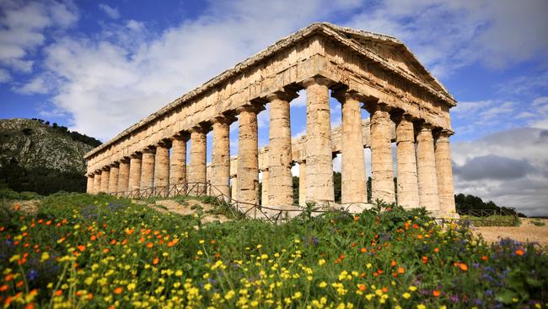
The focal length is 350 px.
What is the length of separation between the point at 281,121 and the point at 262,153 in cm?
1544

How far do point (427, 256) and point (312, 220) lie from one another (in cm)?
364

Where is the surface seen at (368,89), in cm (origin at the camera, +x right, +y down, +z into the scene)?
(485, -334, 1778)

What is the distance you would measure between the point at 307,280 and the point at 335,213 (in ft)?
14.4

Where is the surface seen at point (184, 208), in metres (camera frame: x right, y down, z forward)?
(-4.10, 2.45, 15.90)

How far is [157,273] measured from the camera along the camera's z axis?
553cm

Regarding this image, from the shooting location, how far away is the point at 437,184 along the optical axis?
69.9ft

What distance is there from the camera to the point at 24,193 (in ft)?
67.0

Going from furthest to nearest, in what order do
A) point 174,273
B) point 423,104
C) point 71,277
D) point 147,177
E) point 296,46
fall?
point 147,177 > point 423,104 > point 296,46 > point 174,273 > point 71,277

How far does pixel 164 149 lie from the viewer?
87.7 feet

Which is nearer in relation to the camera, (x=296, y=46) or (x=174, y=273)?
(x=174, y=273)

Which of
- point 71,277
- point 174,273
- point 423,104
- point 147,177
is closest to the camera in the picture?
point 71,277

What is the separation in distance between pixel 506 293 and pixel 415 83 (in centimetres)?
1793

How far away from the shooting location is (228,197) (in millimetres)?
17875

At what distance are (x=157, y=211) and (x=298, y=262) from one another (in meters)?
8.06

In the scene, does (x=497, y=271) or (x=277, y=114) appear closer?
(x=497, y=271)

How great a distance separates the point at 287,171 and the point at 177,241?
10.0 meters

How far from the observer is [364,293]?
5.16m

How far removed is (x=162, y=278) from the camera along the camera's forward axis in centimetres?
543

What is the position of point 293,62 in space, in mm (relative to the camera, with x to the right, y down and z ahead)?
(932, -4344, 16375)

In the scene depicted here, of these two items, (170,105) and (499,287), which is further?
(170,105)

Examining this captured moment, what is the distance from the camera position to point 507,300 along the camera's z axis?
4.26 m

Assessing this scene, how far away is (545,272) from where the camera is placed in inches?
182
